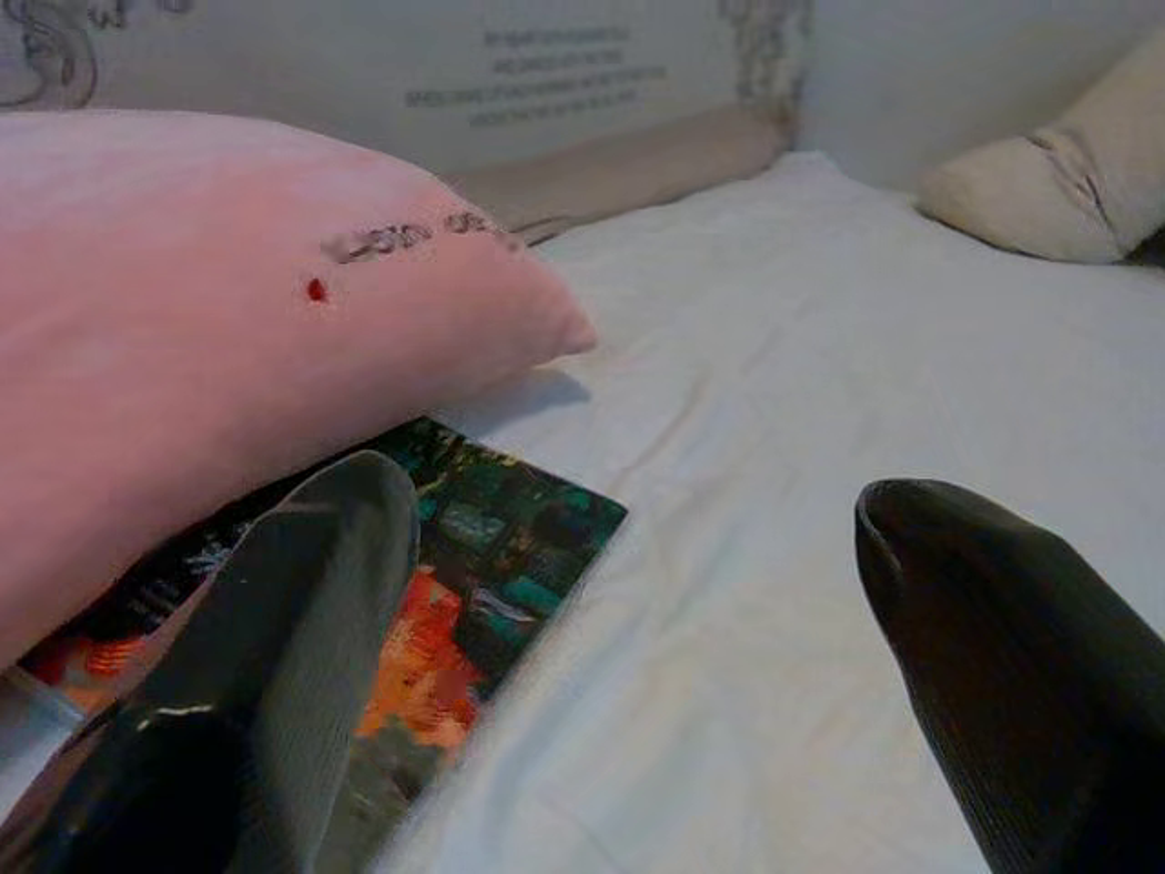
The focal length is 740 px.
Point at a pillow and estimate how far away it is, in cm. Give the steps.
Location: (1069, 192)
Edge pixels: (1047, 128), (1125, 253)
Size in the image = √((1125 - 1047)² + (253 - 128)²) = 147 px
Real size ≈ 17.7 cm
Distance = focal length × real size / size in the image = 740 × 17.7 / 147 = 89.1 cm
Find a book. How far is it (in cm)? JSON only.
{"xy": [512, 536], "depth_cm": 33.8}
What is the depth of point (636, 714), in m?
0.278
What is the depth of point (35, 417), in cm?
22.3
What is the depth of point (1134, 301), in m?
0.770
